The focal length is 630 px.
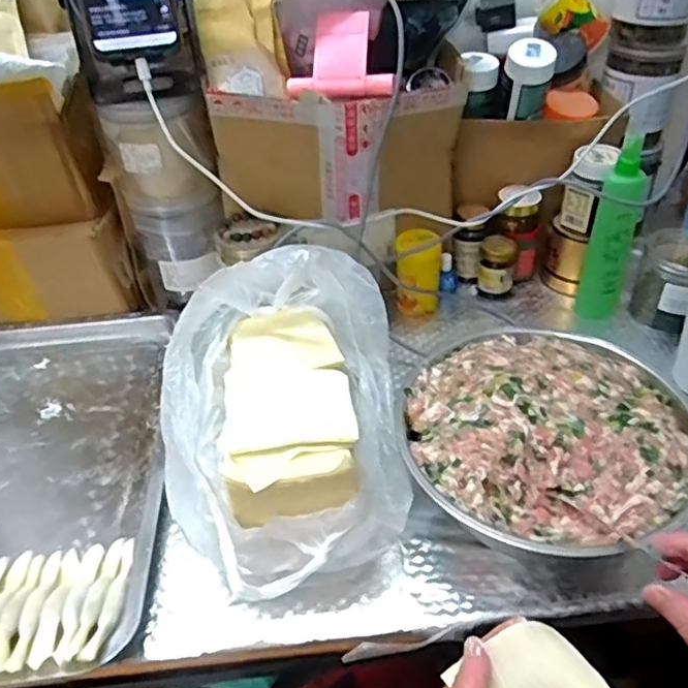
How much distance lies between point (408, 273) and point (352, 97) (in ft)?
0.657

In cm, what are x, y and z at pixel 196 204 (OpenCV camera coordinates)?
(-15.4, -14.8, 65.8)

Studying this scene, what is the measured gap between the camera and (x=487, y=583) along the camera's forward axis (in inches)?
18.41

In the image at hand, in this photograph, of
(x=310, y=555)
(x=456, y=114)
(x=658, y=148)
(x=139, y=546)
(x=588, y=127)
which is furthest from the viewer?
(x=658, y=148)

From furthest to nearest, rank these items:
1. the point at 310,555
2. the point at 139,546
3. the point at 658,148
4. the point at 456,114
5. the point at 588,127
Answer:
the point at 658,148 → the point at 588,127 → the point at 456,114 → the point at 139,546 → the point at 310,555

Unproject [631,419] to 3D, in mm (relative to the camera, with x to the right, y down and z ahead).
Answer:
(223, 58, 478)

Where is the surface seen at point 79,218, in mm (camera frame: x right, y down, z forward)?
(-272, -130, 652)

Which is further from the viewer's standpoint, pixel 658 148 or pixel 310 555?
pixel 658 148

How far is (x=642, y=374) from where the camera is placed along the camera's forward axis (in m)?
0.528

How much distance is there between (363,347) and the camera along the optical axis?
533 millimetres

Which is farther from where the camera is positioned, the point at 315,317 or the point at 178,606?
the point at 315,317

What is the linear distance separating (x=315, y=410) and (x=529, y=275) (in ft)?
1.343

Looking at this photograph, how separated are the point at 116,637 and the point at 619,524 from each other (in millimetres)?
347

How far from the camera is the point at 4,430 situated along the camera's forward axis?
617mm

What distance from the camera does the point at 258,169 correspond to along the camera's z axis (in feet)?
2.046

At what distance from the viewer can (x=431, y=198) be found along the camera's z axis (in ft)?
2.264

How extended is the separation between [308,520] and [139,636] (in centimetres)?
14.8

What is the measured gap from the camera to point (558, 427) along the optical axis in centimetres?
46.5

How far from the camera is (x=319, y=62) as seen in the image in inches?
22.35

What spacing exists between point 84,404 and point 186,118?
0.985 feet

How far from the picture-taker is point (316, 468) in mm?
418

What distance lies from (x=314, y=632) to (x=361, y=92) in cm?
44.9

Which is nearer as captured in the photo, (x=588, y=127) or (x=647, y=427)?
(x=647, y=427)
